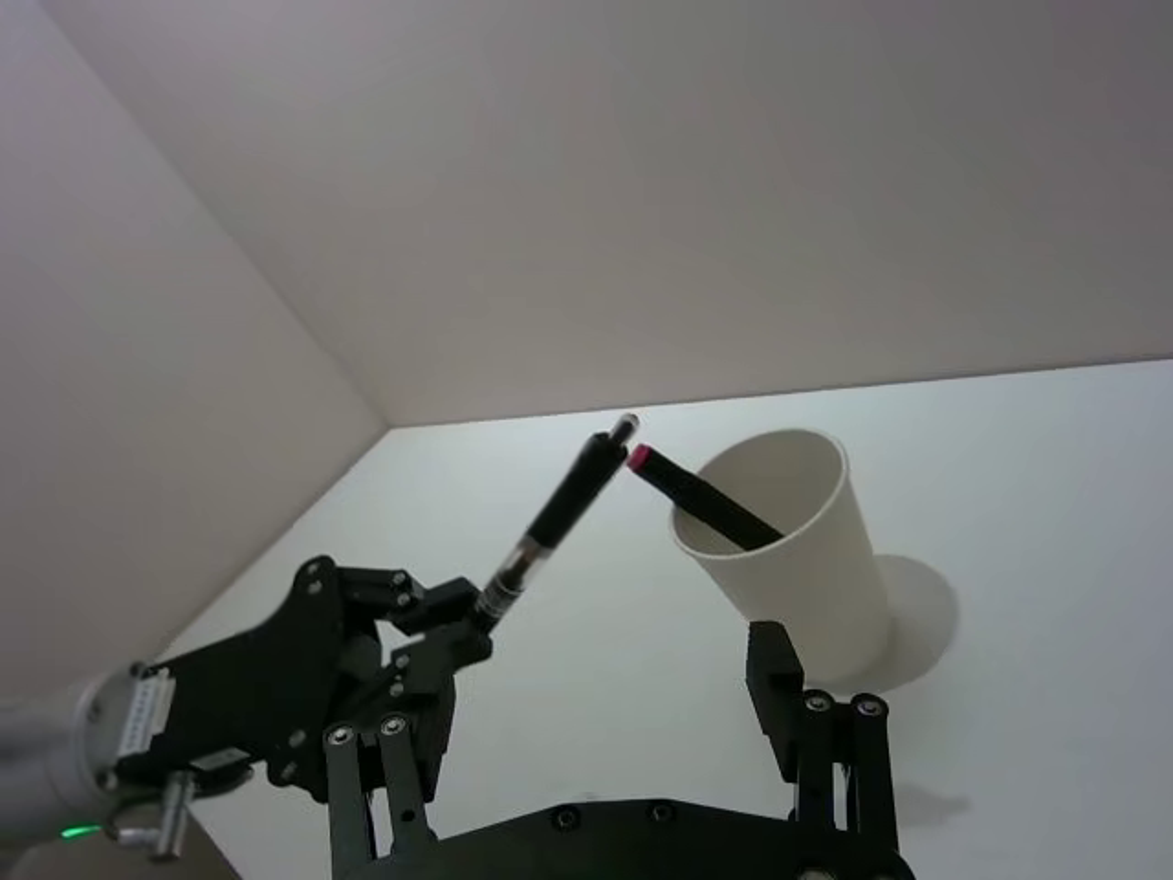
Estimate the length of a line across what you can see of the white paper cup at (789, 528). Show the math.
True size ≈ 12.4 cm
Opposite edges: (721, 453), (888, 635)
Apparent size = sqrt((888 - 721)^2 + (635 - 453)^2) = 247 px
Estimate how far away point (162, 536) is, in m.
0.843
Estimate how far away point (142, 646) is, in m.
0.836
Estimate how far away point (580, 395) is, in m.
0.749
